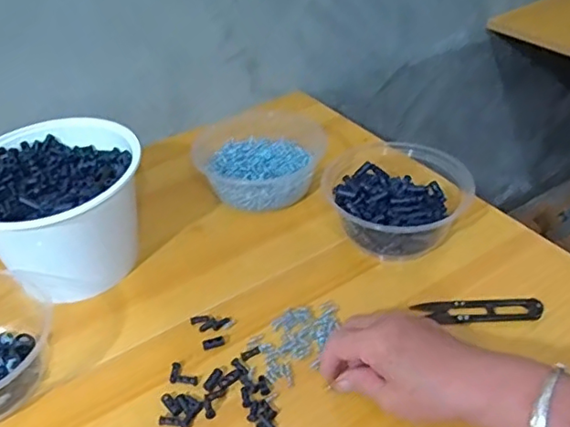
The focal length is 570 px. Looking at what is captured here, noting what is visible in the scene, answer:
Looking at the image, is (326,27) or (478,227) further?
(326,27)

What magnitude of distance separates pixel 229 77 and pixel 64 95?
0.20 metres

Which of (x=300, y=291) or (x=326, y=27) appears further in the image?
(x=326, y=27)

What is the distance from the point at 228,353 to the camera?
17.91 inches

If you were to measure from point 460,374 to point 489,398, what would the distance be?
0.02 metres

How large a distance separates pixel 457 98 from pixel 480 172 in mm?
157

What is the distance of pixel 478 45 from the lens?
0.89 metres

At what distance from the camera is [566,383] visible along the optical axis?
1.145ft

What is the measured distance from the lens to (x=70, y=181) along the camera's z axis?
1.710 ft

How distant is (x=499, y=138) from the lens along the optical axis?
1019mm

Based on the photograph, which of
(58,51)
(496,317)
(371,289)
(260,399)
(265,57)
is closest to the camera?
(260,399)

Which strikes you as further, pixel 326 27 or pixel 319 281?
pixel 326 27

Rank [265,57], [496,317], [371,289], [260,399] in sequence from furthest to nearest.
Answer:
[265,57]
[371,289]
[496,317]
[260,399]

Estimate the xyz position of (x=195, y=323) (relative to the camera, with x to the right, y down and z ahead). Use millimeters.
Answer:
(-75, 93, 482)

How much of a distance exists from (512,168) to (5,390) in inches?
36.33

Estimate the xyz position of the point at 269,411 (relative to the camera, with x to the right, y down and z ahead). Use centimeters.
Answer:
(-1.2, 14.4, 41.5)

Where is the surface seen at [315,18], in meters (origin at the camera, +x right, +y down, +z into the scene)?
(0.039, -0.248, 0.733)

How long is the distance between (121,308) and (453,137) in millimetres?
648

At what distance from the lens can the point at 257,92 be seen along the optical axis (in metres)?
0.75

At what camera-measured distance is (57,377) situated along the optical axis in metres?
0.45

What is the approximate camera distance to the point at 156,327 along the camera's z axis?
0.48 m

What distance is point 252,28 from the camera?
698mm

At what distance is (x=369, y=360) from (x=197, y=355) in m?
0.14
